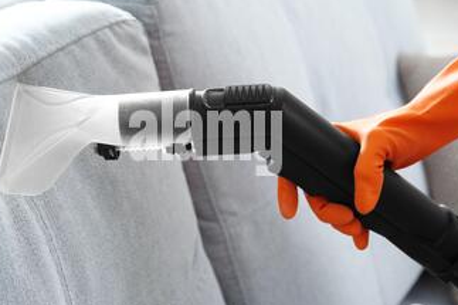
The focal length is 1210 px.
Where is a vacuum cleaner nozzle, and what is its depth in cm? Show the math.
Position in the image: (70, 131)
Opposite edges: (2, 153), (187, 92)
Span in pixels = √((187 - 2)² + (153 - 92)²) = 195 px
Physical span ≈ 18.0 cm
Distance = focal length × physical span / span in pixels = 1210 × 18.0 / 195 = 111.7 cm
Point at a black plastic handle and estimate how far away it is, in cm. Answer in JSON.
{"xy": [396, 202], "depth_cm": 113.0}
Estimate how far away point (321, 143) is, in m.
1.093
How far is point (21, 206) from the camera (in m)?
1.100
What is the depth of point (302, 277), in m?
1.453
